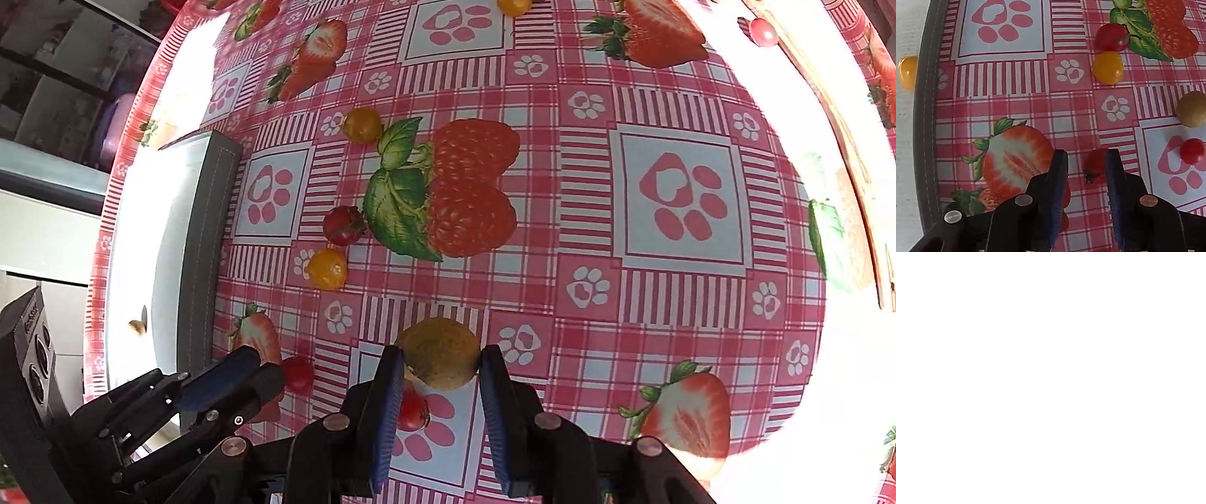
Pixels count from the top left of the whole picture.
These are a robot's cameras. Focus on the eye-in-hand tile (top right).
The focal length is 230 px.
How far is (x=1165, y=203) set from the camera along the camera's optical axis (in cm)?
7.3

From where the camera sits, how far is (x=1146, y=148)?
149mm

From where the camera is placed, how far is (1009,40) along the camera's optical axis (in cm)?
15.8

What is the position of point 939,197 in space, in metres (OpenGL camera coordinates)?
(-0.075, -0.048, -0.136)

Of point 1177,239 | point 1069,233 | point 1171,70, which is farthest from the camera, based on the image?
point 1171,70

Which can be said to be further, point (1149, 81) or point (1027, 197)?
point (1149, 81)

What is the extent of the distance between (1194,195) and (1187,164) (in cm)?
2.6

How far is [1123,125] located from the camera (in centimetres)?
15.1

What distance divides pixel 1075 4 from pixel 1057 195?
147 mm

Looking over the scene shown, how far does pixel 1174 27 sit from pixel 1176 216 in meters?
0.170

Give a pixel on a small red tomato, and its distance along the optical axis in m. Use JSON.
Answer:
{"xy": [1095, 170], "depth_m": 0.145}

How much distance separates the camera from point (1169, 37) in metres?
0.167

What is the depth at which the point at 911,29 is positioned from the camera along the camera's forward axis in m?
0.152

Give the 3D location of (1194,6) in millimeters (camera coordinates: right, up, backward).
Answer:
(140, 117, -175)

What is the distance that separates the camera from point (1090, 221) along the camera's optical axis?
0.140 metres

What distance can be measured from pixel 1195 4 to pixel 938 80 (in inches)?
9.60

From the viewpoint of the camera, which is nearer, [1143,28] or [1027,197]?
[1027,197]

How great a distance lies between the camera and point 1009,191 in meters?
0.141

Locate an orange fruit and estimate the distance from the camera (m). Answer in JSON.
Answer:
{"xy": [908, 72], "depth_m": 0.128}
